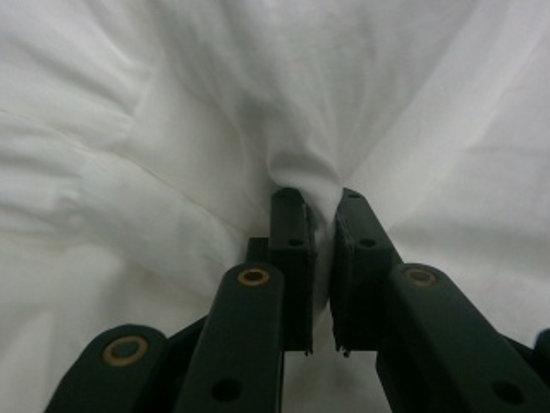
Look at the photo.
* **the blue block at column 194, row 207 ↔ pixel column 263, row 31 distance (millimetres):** not in frame
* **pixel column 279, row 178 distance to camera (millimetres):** 116
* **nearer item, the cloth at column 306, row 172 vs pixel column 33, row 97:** cloth at column 306, row 172
